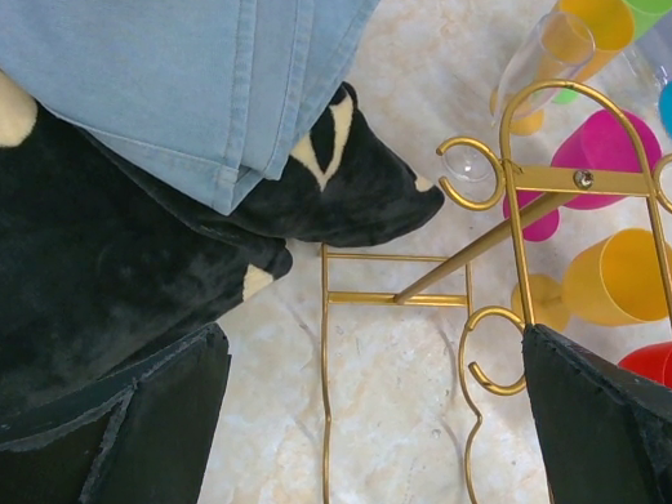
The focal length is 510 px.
1. So how far away from us is the point at <655, 375> in this picture?
[A] 23 cm
[B] 39 cm
B
2. So how far away from us is the point at <325, 453> in this picture?
[A] 23 cm
[B] 11 cm
[C] 48 cm
[D] 100 cm
C
3. So how far away from us is the point at <366, 284> in this picture?
[A] 33 cm
[B] 20 cm
[C] 54 cm
C
4. So how far away from us is the point at <183, 437> in this picture?
[A] 12 cm
[B] 25 cm
[C] 52 cm
[D] 110 cm
A
5. So how far away from us is the point at <173, 210> in this picture?
[A] 66 cm
[B] 37 cm
B
6. So how far away from us is the point at <642, 423> in this picture?
[A] 8 cm
[B] 18 cm
[C] 12 cm
A
7. I want to know how far the point at <610, 496> is from the camera.
[A] 6 cm
[B] 12 cm
[C] 9 cm
C
